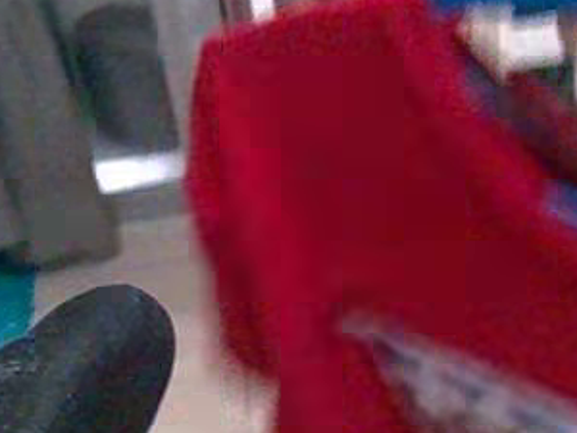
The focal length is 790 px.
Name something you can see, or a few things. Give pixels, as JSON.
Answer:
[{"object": "red shirt", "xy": [362, 193]}]

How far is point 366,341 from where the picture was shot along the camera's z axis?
0.356 meters

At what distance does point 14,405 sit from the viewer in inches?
2.81

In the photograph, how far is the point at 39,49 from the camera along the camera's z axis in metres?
1.340

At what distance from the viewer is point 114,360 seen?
8.1cm

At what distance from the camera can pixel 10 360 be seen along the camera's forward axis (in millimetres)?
82

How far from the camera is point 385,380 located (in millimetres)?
363

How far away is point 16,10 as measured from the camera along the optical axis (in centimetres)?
130.6

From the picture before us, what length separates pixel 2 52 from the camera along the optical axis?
1315 mm
